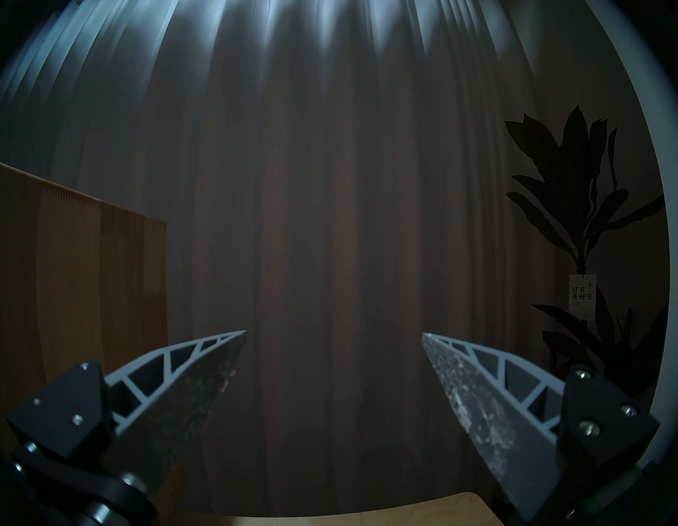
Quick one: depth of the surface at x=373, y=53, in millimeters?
921 mm
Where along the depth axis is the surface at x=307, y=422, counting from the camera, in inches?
31.7 in
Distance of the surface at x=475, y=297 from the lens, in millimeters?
882 mm
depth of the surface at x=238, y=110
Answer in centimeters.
86.0 cm
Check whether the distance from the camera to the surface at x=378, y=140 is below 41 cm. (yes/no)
no
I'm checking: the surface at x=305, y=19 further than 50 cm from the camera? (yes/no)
yes
